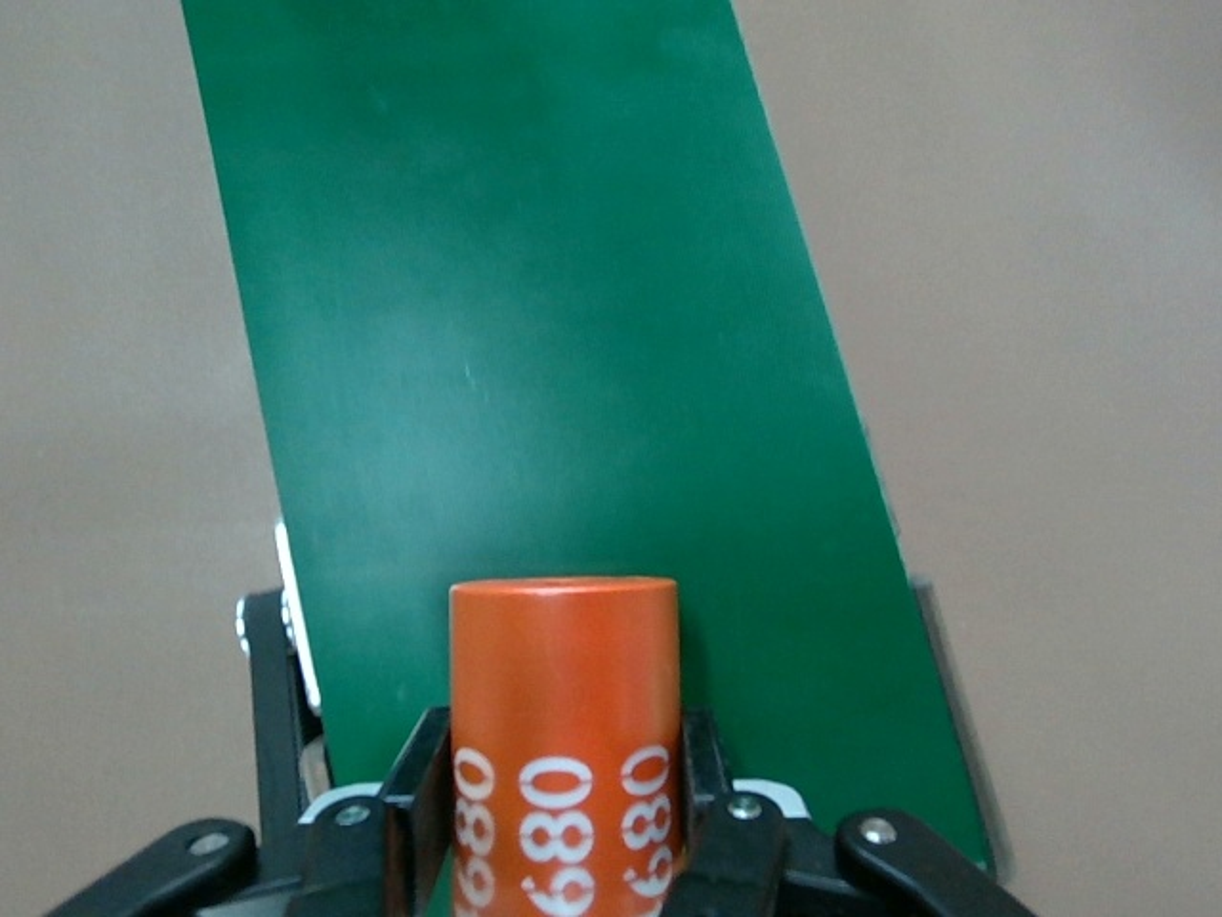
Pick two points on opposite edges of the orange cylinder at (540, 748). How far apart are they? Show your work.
Actual span ~ 4.2 cm
Edges: (451, 750), (680, 745)
Apparent span = sqrt((680 - 451)**2 + (750 - 745)**2) = 229 px
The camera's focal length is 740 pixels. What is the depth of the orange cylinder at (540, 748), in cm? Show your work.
Depth = focal length * actual span / apparent span = 740 * 4.2 / 229 = 13.6 cm
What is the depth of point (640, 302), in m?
0.198
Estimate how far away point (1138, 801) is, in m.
0.255
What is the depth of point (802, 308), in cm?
19.9
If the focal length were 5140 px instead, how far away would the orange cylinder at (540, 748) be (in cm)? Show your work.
Depth = focal length * actual span / apparent span = 5140 * 4.2 / 229 = 94.3 cm
